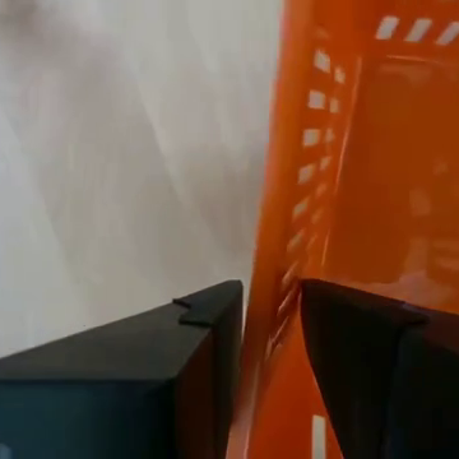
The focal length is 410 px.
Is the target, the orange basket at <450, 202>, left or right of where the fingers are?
The orange basket at <450, 202>? right.
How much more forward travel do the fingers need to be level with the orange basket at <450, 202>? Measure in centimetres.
About 2.3 cm, forward only.
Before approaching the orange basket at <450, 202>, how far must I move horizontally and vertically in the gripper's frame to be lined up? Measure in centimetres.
Shift 5.6 cm to the right and 2.2 cm up.
